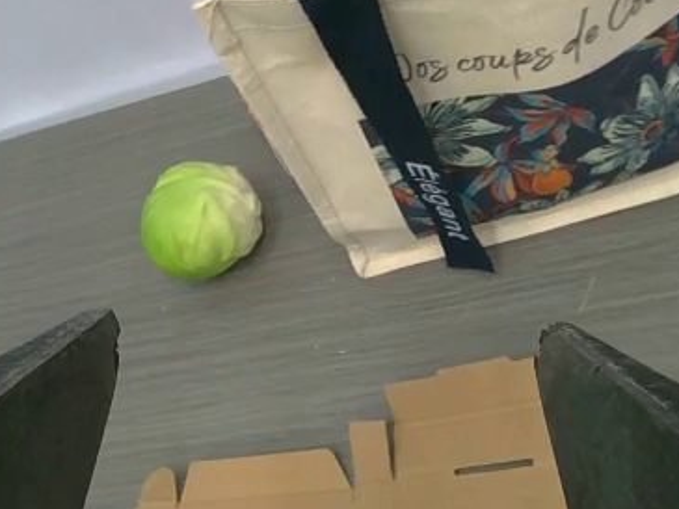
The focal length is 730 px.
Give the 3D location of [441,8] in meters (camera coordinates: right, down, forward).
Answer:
(0.048, -0.117, 0.343)

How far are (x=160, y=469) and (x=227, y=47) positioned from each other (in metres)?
0.319

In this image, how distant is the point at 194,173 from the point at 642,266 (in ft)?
1.090

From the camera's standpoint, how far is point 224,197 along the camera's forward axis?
55.3cm

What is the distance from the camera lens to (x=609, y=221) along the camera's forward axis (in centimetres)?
50.8

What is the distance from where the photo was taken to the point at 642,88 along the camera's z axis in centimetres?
40.5

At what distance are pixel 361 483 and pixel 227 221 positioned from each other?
0.214 m

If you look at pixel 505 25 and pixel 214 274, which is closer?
pixel 505 25

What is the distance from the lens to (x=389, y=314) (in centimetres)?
53.6

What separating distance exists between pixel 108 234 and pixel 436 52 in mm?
425

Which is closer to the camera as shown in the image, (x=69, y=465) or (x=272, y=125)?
(x=69, y=465)

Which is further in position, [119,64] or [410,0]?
[119,64]

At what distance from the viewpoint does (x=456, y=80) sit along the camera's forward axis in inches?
15.05

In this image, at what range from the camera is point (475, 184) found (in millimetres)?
459

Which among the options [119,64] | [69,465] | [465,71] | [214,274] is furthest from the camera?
[119,64]

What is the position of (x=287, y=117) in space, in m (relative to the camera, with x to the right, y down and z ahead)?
(-0.031, -0.082, 0.434)

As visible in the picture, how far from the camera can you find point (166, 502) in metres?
0.525

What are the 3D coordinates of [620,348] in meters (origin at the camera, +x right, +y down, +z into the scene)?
(0.179, 0.060, 0.464)

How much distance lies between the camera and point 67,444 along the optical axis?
0.124 meters

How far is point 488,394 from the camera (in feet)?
1.572

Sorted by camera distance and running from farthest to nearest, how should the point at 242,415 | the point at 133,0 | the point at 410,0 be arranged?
the point at 133,0 > the point at 242,415 > the point at 410,0

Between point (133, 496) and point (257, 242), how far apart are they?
22.1 cm

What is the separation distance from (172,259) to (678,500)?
1.637ft
